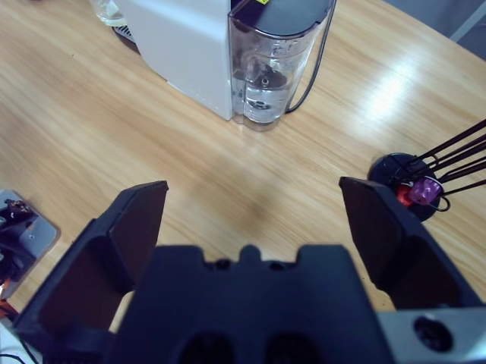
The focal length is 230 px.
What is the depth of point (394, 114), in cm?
38.2
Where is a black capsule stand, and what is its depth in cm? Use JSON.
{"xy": [396, 170], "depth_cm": 34.1}
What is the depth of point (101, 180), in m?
0.326
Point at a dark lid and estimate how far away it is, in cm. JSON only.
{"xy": [279, 18], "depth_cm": 20.0}
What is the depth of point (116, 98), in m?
0.362
